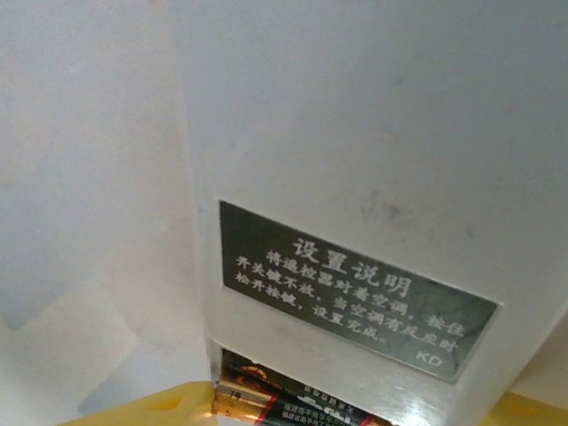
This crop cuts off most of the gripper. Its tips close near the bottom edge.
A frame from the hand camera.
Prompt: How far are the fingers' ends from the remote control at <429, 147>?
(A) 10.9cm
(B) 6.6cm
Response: B

